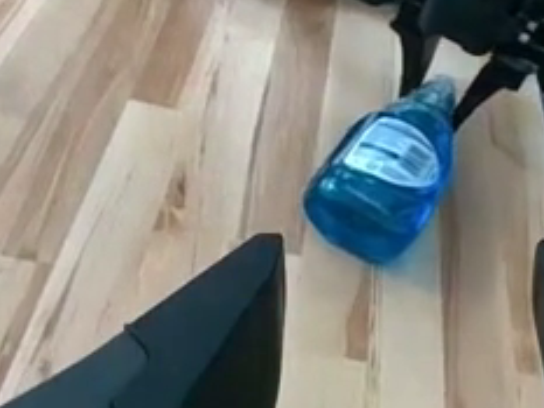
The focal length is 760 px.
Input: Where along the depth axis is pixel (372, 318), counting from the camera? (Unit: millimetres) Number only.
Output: 438
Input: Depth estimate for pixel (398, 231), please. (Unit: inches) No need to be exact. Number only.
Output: 18
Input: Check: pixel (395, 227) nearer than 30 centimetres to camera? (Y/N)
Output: N.
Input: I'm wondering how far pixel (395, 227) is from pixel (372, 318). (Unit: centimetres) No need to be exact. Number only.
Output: 6
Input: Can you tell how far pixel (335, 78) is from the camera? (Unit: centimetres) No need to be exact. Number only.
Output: 58
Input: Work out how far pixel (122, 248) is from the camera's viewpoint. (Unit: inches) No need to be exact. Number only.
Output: 17
